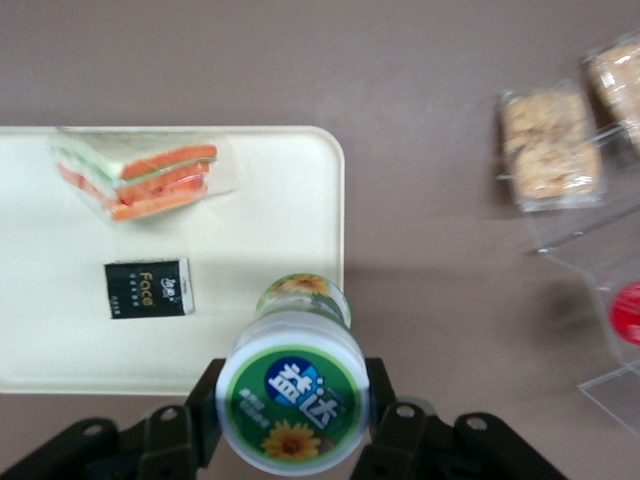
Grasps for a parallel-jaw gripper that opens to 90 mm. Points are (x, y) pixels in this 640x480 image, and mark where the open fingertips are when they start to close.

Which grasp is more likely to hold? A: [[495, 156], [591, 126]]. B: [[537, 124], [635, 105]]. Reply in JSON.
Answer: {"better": "A", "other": "finger_hits_object"}

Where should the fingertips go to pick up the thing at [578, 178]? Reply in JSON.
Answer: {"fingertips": [[496, 152], [594, 136]]}

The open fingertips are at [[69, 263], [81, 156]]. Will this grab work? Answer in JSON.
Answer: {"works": false, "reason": "finger_hits_object"}

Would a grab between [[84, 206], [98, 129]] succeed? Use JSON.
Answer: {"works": true}

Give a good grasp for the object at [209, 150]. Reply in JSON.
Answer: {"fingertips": [[107, 233], [123, 121]]}

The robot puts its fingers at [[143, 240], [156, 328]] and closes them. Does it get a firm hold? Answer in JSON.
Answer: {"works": true}

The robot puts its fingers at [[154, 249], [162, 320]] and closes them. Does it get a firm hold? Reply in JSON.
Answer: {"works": true}

